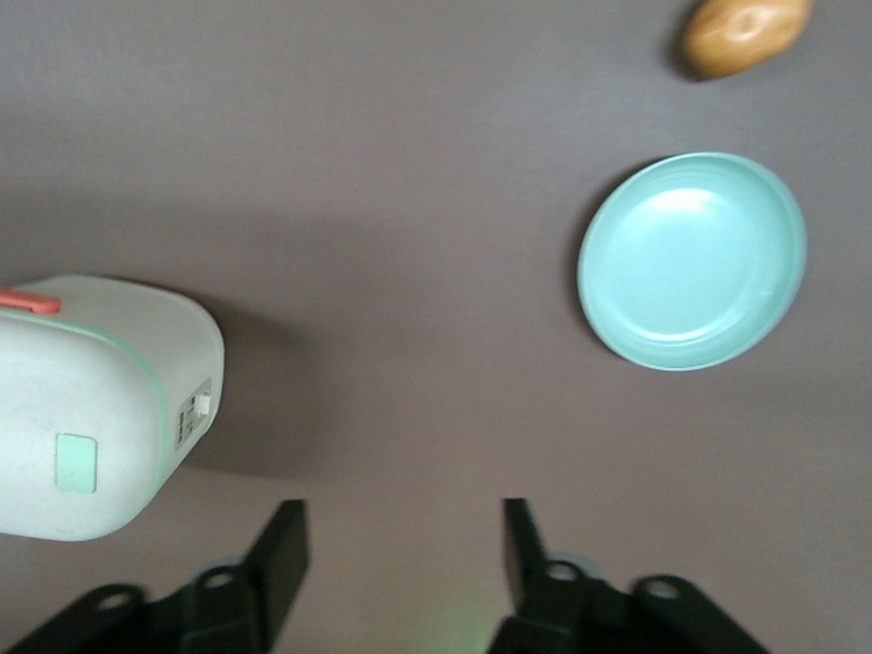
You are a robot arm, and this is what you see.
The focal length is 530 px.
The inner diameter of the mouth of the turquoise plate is 0.19 metres.
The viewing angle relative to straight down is 16 deg.
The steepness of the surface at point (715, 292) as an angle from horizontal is 1 deg.
